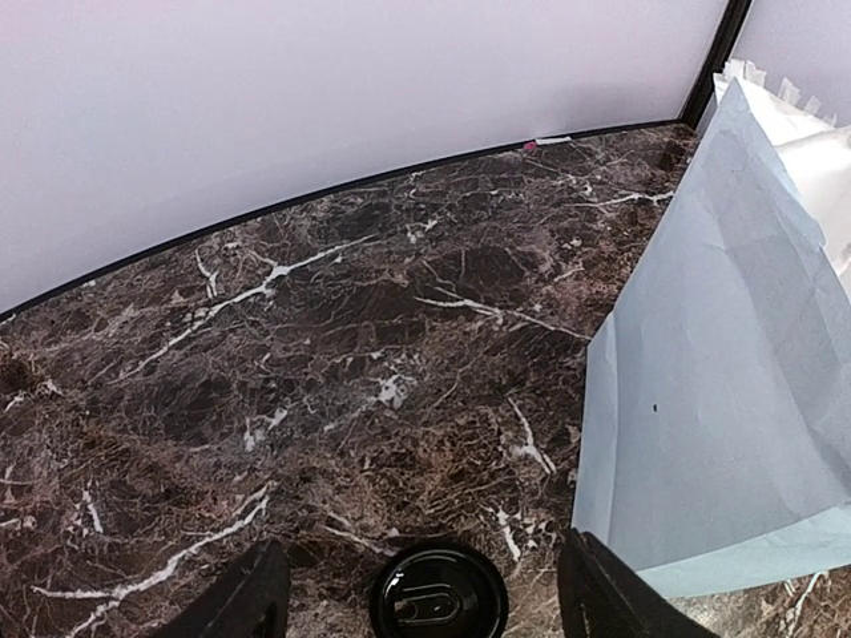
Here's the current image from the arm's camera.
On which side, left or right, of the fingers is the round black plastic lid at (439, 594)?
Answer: right
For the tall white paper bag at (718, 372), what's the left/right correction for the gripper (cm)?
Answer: 12.6 right
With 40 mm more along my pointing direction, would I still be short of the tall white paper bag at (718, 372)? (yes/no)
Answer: yes
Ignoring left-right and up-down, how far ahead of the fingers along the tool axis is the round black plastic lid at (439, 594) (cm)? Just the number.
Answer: 10.6
